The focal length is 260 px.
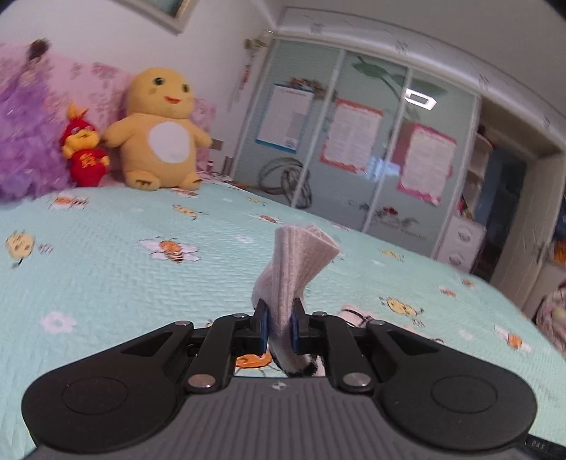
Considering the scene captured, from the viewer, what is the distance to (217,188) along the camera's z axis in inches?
55.64

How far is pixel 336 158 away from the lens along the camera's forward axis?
7.190ft

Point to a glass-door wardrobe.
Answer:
(353, 141)

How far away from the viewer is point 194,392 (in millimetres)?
56

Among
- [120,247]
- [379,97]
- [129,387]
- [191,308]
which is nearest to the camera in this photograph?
[129,387]

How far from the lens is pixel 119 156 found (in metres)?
0.965

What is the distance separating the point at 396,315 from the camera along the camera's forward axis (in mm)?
571

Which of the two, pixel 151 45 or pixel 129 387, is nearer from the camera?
pixel 129 387

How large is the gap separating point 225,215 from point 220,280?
1.565 feet

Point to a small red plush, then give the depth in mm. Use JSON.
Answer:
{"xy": [82, 151], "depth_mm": 723}

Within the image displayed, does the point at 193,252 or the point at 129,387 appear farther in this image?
the point at 193,252

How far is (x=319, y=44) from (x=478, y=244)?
2375mm

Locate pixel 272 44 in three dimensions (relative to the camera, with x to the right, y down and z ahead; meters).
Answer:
(-0.057, -1.958, 2.106)

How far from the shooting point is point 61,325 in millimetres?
242

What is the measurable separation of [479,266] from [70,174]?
4.132 metres

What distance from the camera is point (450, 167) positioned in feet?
6.089

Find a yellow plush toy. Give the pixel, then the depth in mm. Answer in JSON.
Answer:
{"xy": [159, 130], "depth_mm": 979}

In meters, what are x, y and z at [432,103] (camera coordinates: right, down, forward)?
(1.343, -1.198, 1.794)

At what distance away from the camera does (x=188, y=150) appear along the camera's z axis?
1.126 metres

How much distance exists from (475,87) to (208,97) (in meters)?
2.332
